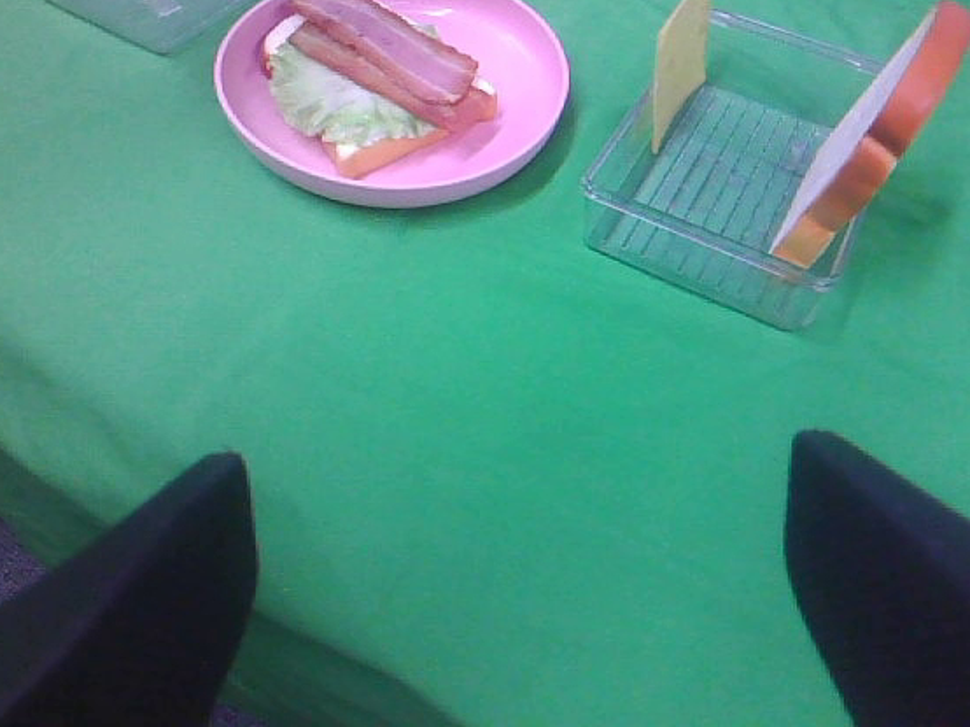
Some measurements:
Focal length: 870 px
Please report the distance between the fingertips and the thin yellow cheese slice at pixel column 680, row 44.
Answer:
0.44 metres.
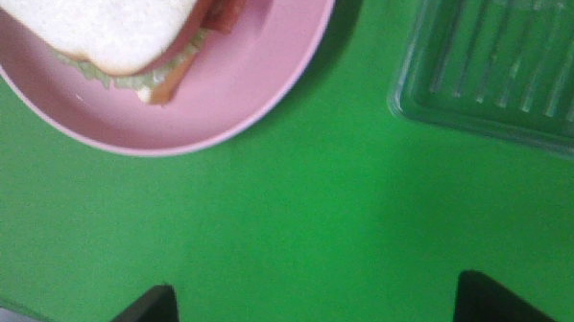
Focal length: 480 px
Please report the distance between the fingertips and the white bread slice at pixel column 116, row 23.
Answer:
0.19 metres.
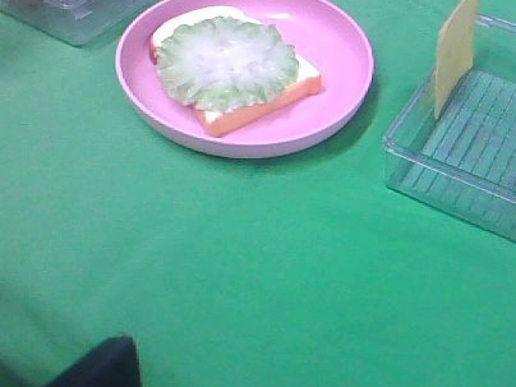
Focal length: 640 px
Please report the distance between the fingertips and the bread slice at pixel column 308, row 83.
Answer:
0.42 metres.
